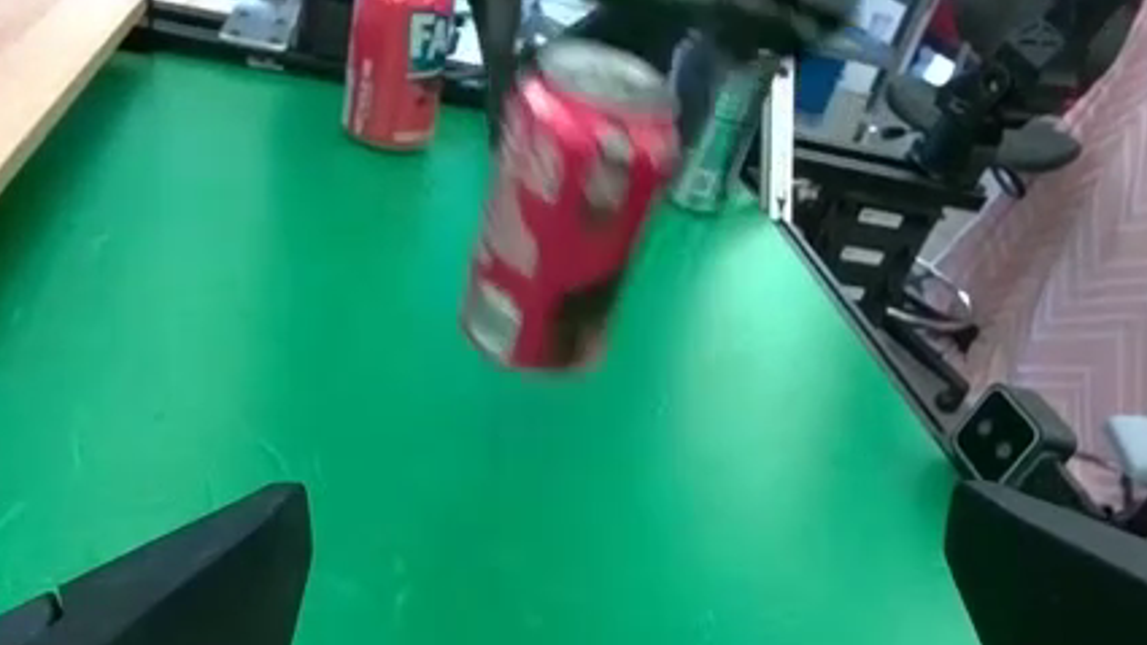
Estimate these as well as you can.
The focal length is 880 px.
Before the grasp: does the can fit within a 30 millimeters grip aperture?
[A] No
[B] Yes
A
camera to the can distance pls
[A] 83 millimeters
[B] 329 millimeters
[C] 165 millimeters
B
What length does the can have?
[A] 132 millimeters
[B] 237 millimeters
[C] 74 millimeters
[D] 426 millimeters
A
